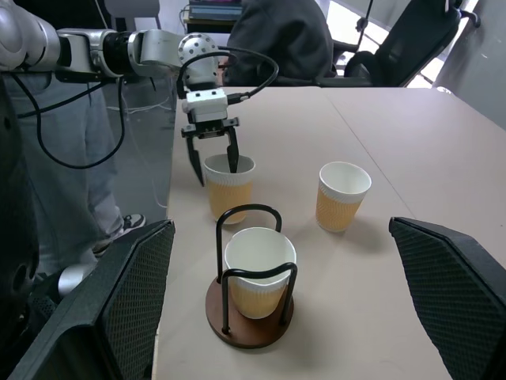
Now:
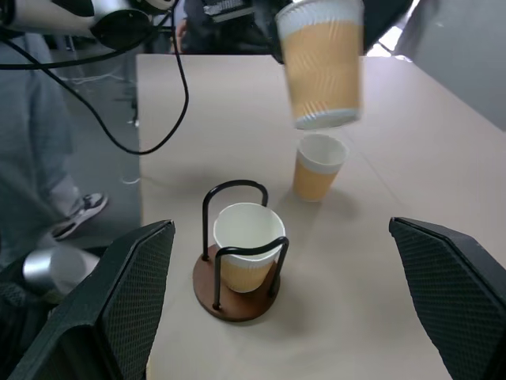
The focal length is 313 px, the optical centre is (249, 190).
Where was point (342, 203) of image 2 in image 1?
[367, 234]
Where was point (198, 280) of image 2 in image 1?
[211, 302]
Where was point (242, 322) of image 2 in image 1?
[251, 349]
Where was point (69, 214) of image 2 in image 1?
[109, 231]
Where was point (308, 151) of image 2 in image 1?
[329, 179]
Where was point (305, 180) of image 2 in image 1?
[327, 209]
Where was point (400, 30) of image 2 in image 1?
[442, 62]
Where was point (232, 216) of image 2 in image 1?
[245, 240]
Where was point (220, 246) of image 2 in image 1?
[228, 268]
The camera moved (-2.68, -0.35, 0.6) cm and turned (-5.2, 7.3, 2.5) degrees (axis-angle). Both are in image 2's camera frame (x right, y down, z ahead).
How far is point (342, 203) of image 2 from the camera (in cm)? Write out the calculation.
Match in image 1: (367, 234)
Lens distortion: small
Without the rotation = (367, 234) rotated by (5.2, -7.3, -2.5) degrees = (324, 200)
Shift in x = 324 - 342 = -18 px
Pixels from centre = 324 - 249 = 75 px
Depth = (focal length * move right - pixels from centre * move ahead) / shift = (313 * (-2.68) - 75 * 0.6) / (-18) = (-838.84 - 45) / (-18) = -883.84 / (-18) = 49.1 cm
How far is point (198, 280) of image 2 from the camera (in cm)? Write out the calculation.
Match in image 1: (211, 302)
Lens distortion: small
Without the rotation = (211, 302) rotated by (5.2, -7.3, -2.5) degrees = (176, 275)
Shift in x = 176 - 198 = -22 px
Pixels from centre = 176 - 249 = -73 px
Depth = (focal length * move right - pixels from centre * move ahead) / shift = (313 * (-2.68) - (-73) * 0.6) / (-22) = (-838.84 - (-43.8)) / (-22) = -795.04 / (-22) = 36.1 cm
